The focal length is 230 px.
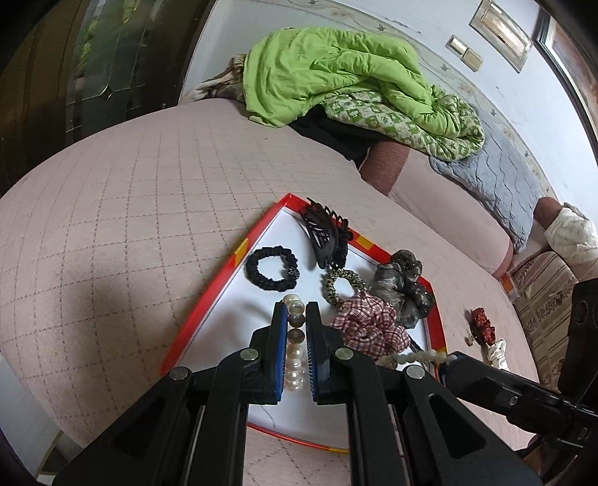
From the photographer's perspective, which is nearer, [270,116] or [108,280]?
[108,280]

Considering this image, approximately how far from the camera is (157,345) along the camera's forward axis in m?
0.132

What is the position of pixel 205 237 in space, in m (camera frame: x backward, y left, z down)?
(-0.221, 0.092, -0.014)

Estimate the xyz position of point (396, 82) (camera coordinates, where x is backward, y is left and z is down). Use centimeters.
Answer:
(-51.2, -30.2, -51.1)

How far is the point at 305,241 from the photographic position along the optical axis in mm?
280

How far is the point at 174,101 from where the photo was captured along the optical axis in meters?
0.746

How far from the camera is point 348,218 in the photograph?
0.397 metres

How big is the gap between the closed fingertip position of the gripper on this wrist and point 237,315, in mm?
67

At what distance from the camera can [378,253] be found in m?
0.318

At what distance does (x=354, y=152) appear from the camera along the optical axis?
2.168ft

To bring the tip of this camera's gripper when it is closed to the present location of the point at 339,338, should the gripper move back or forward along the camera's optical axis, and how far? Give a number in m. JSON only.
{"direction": "back", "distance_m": 0.039}

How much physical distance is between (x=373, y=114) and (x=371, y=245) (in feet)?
1.552

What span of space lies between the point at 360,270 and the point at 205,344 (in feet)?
0.691

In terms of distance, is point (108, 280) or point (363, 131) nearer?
point (108, 280)

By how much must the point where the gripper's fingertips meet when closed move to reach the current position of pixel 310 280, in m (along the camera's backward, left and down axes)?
(-0.106, -0.014, -0.005)

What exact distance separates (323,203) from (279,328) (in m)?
0.319

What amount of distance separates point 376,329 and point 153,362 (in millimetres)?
179

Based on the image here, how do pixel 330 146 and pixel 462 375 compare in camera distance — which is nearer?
pixel 462 375

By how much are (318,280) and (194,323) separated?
5.46 inches

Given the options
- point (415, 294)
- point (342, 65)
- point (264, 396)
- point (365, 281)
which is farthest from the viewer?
point (342, 65)

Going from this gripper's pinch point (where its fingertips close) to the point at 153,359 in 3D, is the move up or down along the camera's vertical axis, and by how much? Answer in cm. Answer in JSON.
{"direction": "down", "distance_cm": 4.0}

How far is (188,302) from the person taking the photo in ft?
0.548

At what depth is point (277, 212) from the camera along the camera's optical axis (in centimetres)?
28.6

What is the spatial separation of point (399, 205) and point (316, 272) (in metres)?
0.538

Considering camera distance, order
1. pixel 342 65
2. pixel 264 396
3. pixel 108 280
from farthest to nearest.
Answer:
pixel 342 65 → pixel 108 280 → pixel 264 396

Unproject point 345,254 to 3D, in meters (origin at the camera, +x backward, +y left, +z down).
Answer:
(-0.243, -0.052, 0.004)

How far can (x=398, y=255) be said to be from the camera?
278 mm
